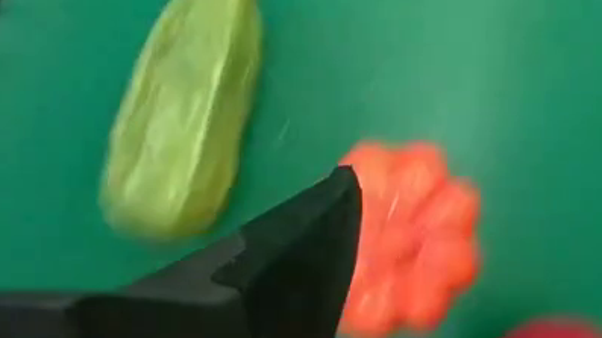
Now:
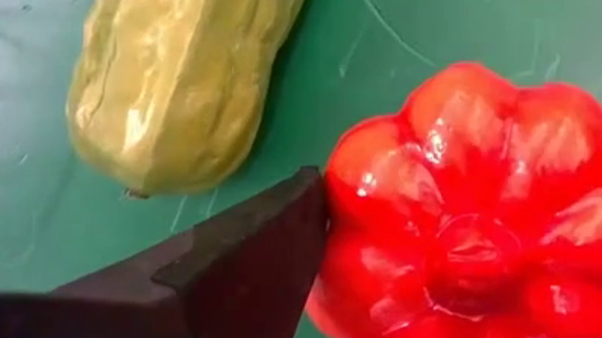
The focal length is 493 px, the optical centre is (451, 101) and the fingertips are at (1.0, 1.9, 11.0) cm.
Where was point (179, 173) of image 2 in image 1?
[191, 224]
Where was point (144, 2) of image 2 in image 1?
[162, 120]
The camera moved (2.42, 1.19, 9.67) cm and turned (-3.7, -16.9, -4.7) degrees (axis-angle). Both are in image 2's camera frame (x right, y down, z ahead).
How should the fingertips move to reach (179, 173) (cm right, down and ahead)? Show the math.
Same point in image 1: (191, 224)
Lens distortion: small
Without the rotation = (191, 224) rotated by (3.7, 16.9, 4.7) degrees = (351, 166)
Shift in x = 351 - 179 = 172 px
Pixels from centre = 351 - 451 = -100 px
Depth = (focal length · move right - pixels from centre · move ahead) / shift = (493 · 2.42 - (-100) · 9.67) / 172 = (1193.06 - (-967)) / 172 = 2160.06 / 172 = 12.6 cm
Right of the camera = (x - centre x) · depth / focal length = (179 - 451) · 12.6 / 493 = -7.0 cm
Down from the camera = (y - centre y) · depth / focal length = (173 - 101) · 12.6 / 493 = 1.8 cm
Offset = (right, down, depth) - fingertips = (-7.0, 1.8, 12.6) - (1.0, 1.9, 11.0) = (-8.0, -0.1, 1.6) cm
Between the fingers? no
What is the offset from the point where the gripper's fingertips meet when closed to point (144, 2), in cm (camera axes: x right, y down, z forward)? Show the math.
Same point in image 1: (162, 120)
Lens distortion: small
Without the rotation = (162, 120) rotated by (3.7, 16.9, 4.7) degrees = (333, 72)
Shift in x = 333 - 144 = 189 px
Pixels from centre = 333 - 451 = -118 px
Depth = (focal length · move right - pixels from centre · move ahead) / shift = (493 · 2.42 - (-118) · 9.67) / 189 = (1193.06 - (-1141.06)) / 189 = 2334.12 / 189 = 12.3 cm
Right of the camera = (x - centre x) · depth / focal length = (144 - 451) · 12.3 / 493 = -7.7 cm
Down from the camera = (y - centre y) · depth / focal length = (2 - 101) · 12.3 / 493 = -2.5 cm
Offset = (right, down, depth) - fingertips = (-7.7, -2.5, 12.3) - (1.0, 1.9, 11.0) = (-8.7, -4.4, 1.3) cm
Between the fingers? no
